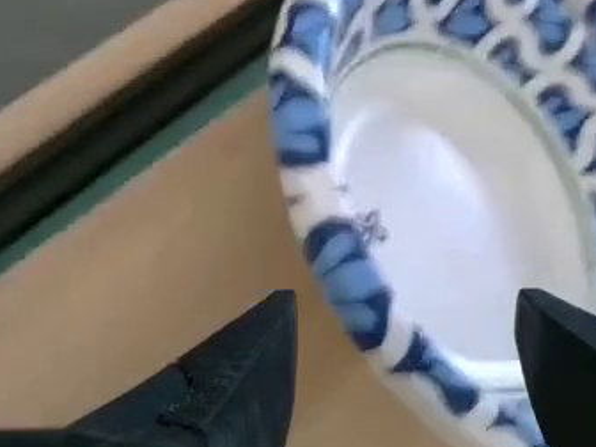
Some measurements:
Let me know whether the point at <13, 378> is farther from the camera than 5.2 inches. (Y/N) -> Y
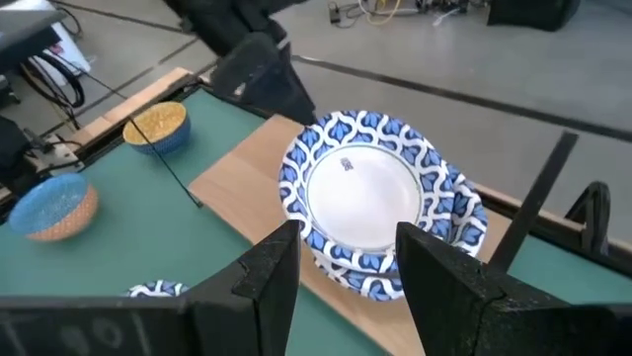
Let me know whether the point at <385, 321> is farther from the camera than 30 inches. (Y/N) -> N
